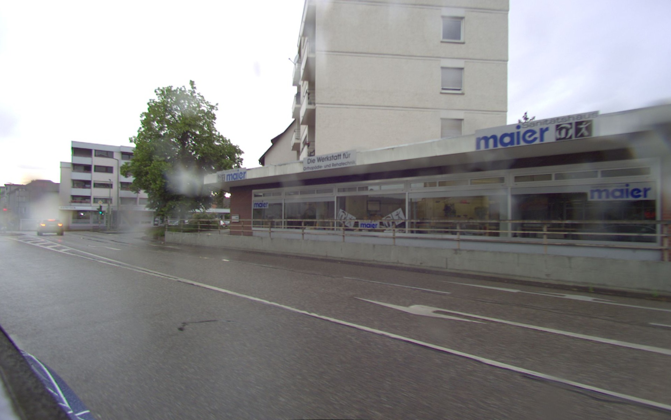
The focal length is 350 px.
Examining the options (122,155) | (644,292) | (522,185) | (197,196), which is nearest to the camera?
(644,292)

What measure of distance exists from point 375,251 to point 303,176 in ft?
19.6

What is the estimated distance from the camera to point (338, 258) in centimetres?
1406

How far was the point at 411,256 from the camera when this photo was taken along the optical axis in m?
11.8

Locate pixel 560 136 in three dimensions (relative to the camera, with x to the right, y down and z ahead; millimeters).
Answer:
(6104, -1862, 9259)

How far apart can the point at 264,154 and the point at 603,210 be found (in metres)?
25.3

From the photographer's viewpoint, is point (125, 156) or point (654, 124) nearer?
point (654, 124)

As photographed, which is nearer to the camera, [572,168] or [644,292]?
[644,292]

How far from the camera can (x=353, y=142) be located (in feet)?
60.7

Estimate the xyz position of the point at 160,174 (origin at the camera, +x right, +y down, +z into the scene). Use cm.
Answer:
(-1255, -243, 2576)

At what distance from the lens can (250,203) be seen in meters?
21.1

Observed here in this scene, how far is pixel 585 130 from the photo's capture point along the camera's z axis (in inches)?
377

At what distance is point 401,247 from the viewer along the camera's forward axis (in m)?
12.1

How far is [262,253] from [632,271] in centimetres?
1391

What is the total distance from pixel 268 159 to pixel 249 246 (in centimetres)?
1555

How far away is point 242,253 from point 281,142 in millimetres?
16963

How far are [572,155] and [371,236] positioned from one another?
673cm

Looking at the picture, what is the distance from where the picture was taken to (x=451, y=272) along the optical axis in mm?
10720

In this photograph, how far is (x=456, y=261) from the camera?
10.8m

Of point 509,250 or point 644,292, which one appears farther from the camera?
point 509,250

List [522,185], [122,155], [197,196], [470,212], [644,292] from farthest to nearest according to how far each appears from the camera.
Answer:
[122,155], [197,196], [470,212], [522,185], [644,292]

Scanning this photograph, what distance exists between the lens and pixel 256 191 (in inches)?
811

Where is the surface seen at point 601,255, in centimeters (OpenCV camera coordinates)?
(765, 128, 984)
